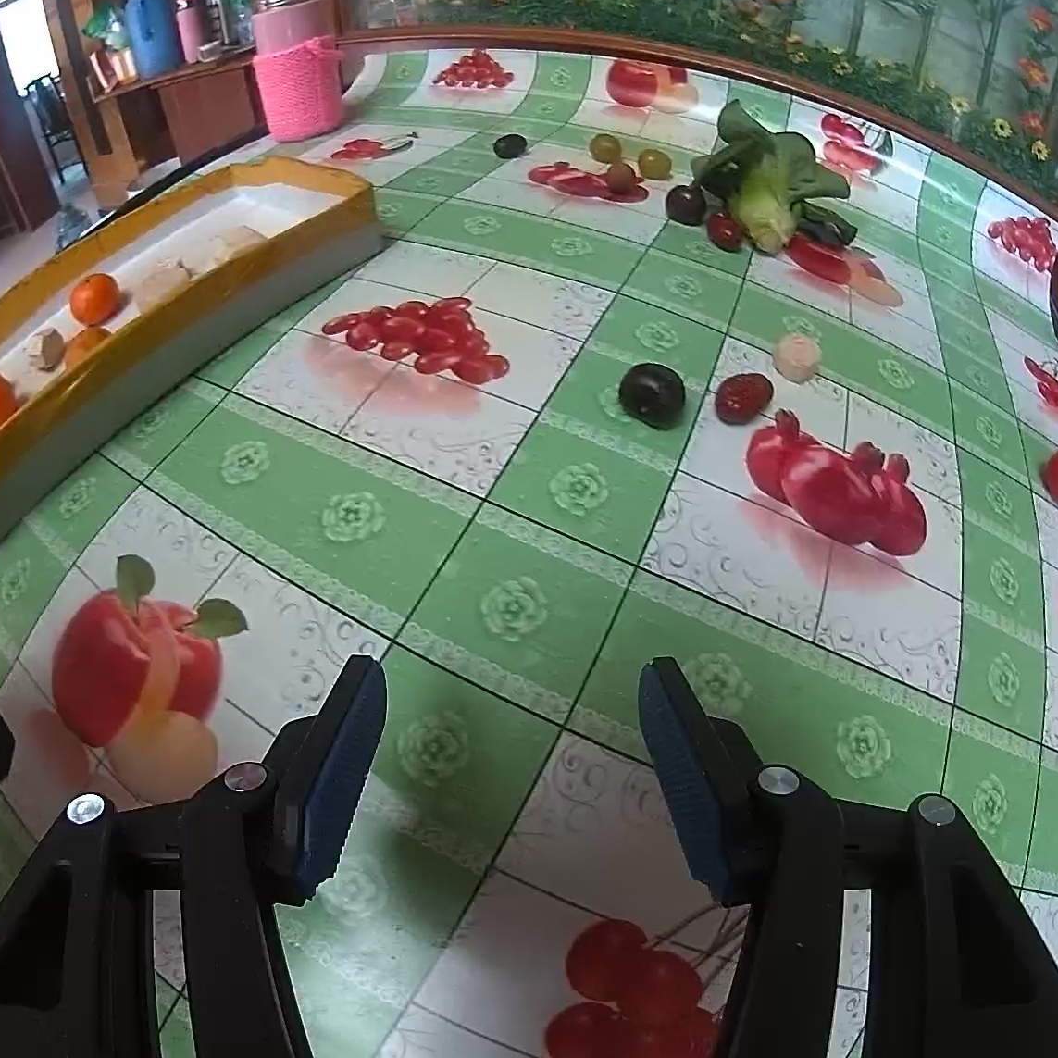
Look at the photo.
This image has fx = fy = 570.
Input: What distance is the dark plum at [653, 396] from the camera at, in inches? Reply in plain English.
Output: The range from the camera to the dark plum at [653, 396] is 8.1 inches.
Input: Locate the leafy vegetable and estimate the distance from the camera (inches).
Output: [766, 181], 11.2 inches
Input: Locate a yellow-rimmed tray and estimate the distance from the camera (inches).
Output: [160, 339], 8.3 inches
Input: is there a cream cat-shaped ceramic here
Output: No.
